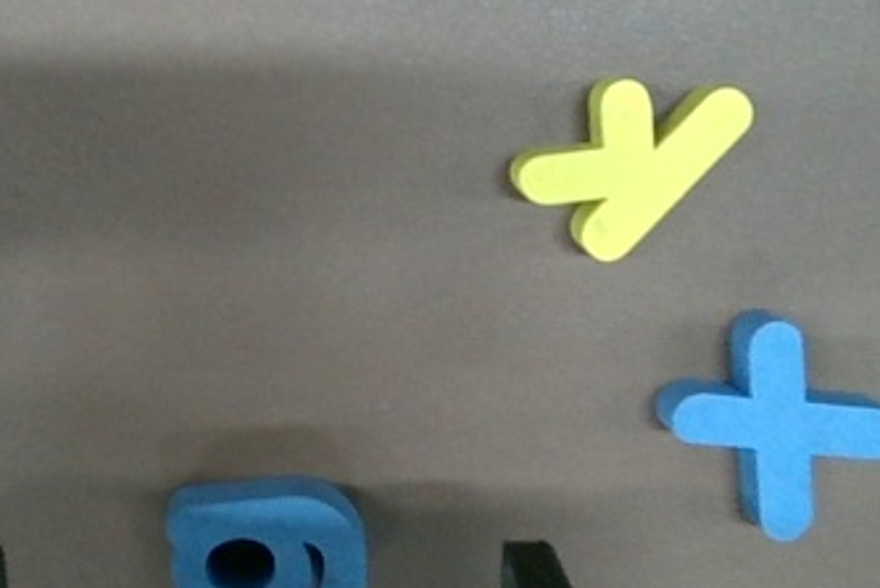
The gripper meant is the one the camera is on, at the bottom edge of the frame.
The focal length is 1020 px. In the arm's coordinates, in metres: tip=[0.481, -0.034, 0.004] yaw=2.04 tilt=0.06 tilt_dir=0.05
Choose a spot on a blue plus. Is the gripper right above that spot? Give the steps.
Blue plus: at (783, 423)
Going straight down, the gripper lands at: (256, 559)
Error right in the image: about 0.085 m
Error up in the image: about 0.023 m
Image right, in the arm's axes = (cos(yaw), sin(yaw)) = (cos(2.04), sin(2.04)) = (-0.452, 0.892)
Image up, in the arm's axes = (-sin(yaw), cos(yaw)) = (-0.892, -0.452)
Move = error right * image right + error up * image up = 0.085 * (-0.452, 0.892) + 0.023 * (-0.892, -0.452) = (-0.059, 0.065) m
New position = tip + move = (0.481, -0.034) + (-0.059, 0.065) = (0.422, 0.031) m
Distance to move = sqrt((-0.059)^2 + 0.065^2) = 0.088 m
Lined up (within 0.02 m)? 0.088 >= 0.02, so no
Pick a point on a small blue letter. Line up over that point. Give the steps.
Small blue letter: at (262, 549)
Going straight down, the gripper lands at: (256, 559)
Error right in the image: about 0.000 m
Error up in the image: about -0.001 m
Image right, in the arm's axes = (cos(yaw), sin(yaw)) = (cos(2.04), sin(2.04)) = (-0.452, 0.892)
Image up, in the arm's axes = (-sin(yaw), cos(yaw)) = (-0.892, -0.452)
Move = error right * image right + error up * image up = 0.000 * (-0.452, 0.892) + (-0.001) * (-0.892, -0.452) = (0.001, 0.000) m
New position = tip + move = (0.481, -0.034) + (0.001, 0.000) = (0.482, -0.034) m
Distance to move = sqrt(0.001^2 + 0.000^2) = 0.001 m
Lined up to begin with (within 0.02 m)? 0.001 < 0.02, so yes
